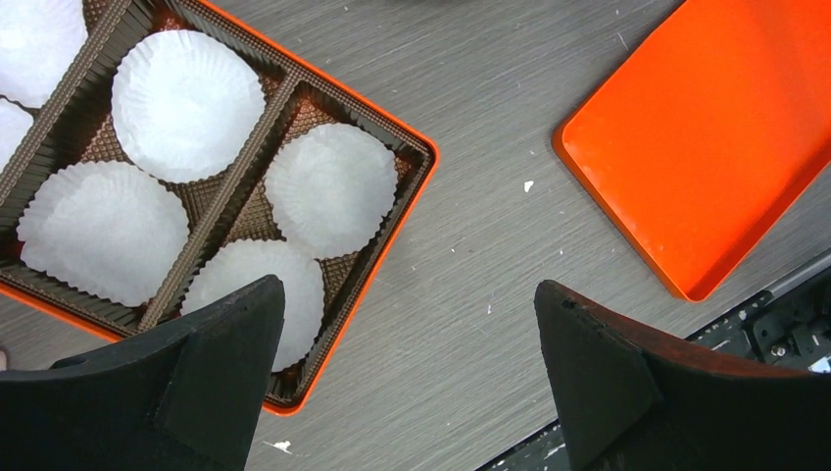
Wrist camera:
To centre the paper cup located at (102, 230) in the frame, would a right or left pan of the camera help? left
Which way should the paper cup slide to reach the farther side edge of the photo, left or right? right
